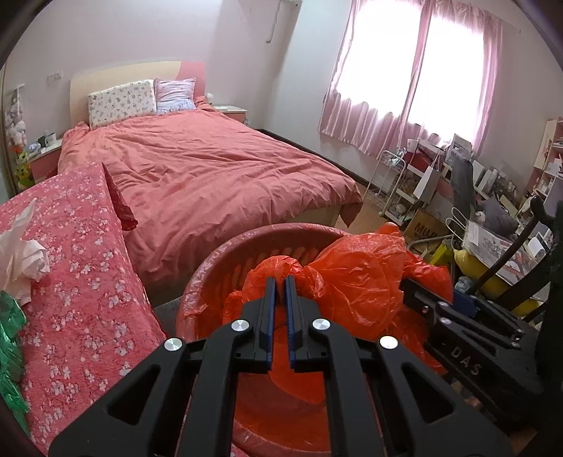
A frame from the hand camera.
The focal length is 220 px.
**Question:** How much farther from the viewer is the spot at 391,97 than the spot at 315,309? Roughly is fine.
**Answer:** 1.61 m

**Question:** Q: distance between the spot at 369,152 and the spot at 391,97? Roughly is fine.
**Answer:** 0.66 m

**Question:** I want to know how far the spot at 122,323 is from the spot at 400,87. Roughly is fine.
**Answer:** 2.47 m

